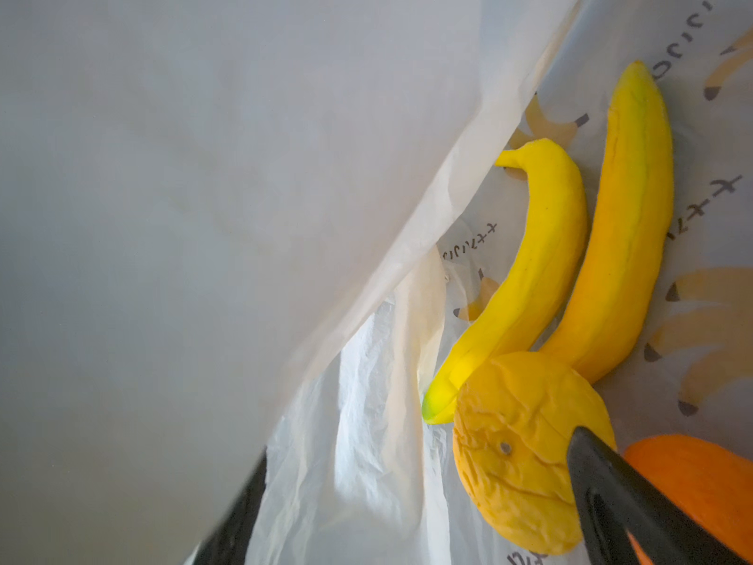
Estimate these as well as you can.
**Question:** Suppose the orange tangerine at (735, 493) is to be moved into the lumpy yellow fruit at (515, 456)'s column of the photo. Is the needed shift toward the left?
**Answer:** yes

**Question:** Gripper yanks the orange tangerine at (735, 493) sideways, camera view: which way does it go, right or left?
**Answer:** left

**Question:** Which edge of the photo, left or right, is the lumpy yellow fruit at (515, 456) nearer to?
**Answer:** right

